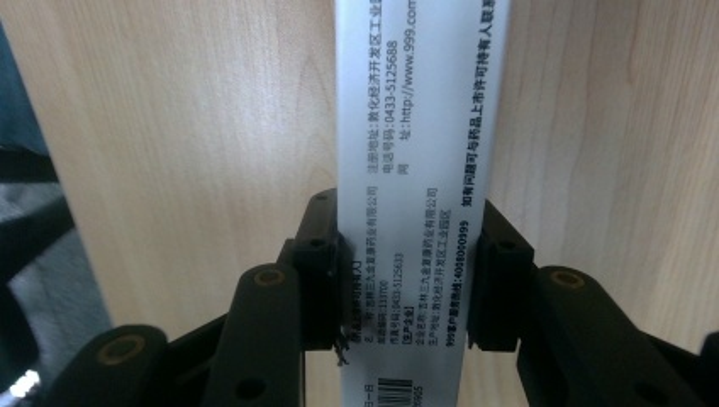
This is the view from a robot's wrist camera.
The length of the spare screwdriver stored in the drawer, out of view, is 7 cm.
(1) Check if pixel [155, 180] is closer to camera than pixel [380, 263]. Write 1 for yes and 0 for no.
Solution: 0
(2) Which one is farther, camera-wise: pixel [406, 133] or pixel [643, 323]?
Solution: Pixel [643, 323] is deeper.
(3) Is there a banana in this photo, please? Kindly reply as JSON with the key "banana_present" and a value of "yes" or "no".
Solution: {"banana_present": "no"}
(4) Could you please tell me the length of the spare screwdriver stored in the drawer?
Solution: The spare screwdriver is 7 cm long.
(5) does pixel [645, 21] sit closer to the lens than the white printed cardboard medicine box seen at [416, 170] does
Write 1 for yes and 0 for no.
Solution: 0
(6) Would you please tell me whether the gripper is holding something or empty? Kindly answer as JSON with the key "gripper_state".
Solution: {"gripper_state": "holding something"}
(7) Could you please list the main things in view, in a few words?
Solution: White printed box, black gripper, wooden surface
